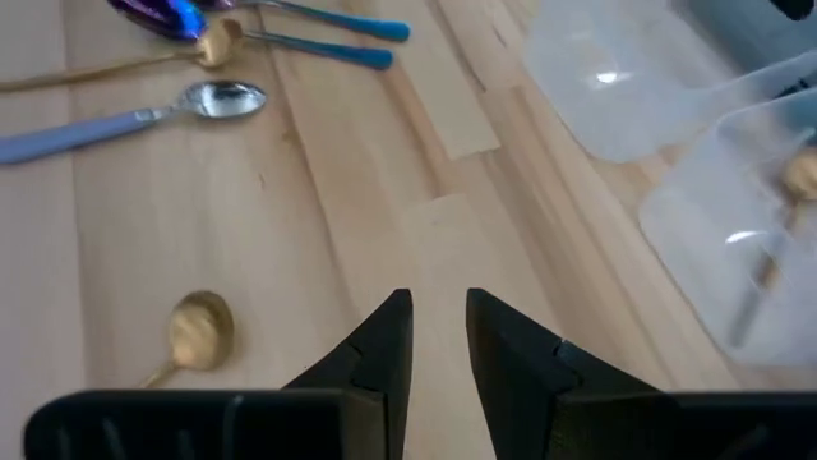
| tool tip to the iridescent spoon at (392, 31) along axis (mm) | 269 |
| sideways alignment to the gold spoon at (202, 327) (mm) | left 113 |
| planar end effector move to the iridescent spoon at (392, 31) (mm) | left 21, then up 90 |
